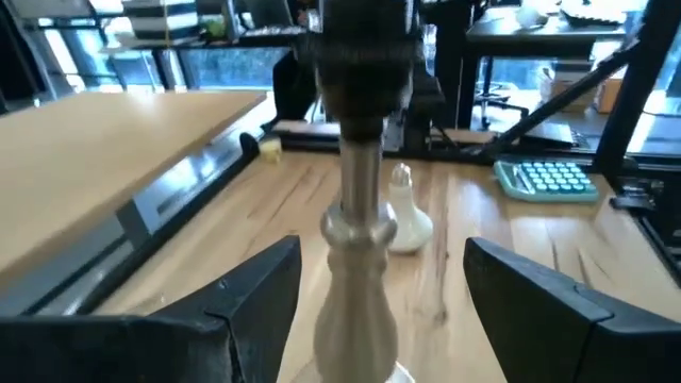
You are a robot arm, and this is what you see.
What is the depth value of pixel (180, 20) (centimeters)? A rough figure will do. Answer in JSON. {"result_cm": 192}
Tell me the distance from the viewpoint to pixel (479, 281). Report lengths in centimeters. A rough figure will do. Answer in JSON. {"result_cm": 9}
Can you tell how far pixel (648, 67) is from the camera (centimeters)? A rough figure will do. Answer in JSON. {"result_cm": 54}
I want to know how far pixel (648, 67) is from pixel (644, 196). Report lengths in centimeters. A rough figure will do. Answer in JSON. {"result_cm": 23}
At what distance from the camera does pixel (371, 284) appear (centimeters)? A rough figure will do. Answer in JSON. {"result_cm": 19}
Which is more close to camera, pixel (9, 256) or pixel (644, 196)? Answer in JSON. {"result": "pixel (9, 256)"}
Along the viewing direction, how far away is pixel (439, 143) (centimeters)? A rough figure will do. Answer in JSON. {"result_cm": 78}
